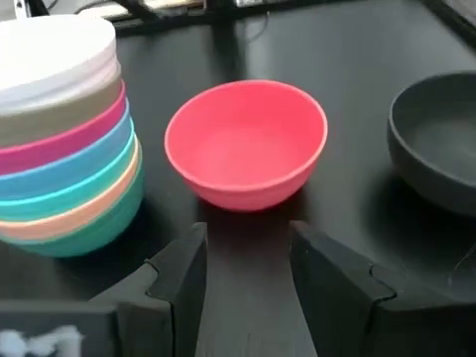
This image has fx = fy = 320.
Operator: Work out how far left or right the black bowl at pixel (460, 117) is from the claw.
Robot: 0.227 m right
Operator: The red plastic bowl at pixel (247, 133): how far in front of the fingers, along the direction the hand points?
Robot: 0.259 m
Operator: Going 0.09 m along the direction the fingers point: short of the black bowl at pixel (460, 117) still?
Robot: yep
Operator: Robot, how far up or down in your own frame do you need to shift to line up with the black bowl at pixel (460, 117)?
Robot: 0.004 m up
